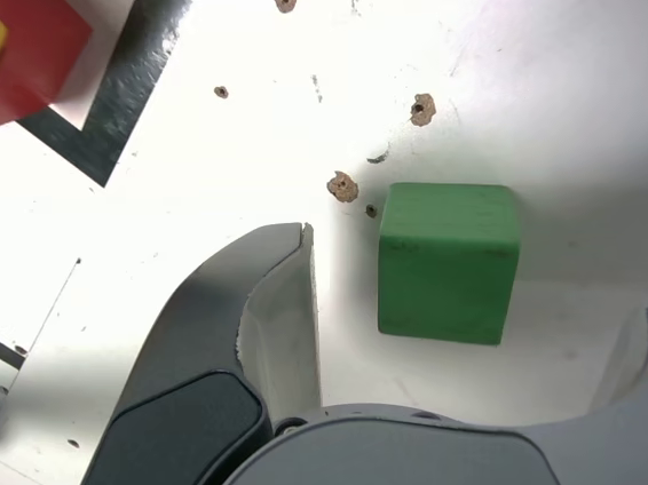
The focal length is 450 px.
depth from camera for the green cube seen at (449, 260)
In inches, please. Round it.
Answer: 5 in
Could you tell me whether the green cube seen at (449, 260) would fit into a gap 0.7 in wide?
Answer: no
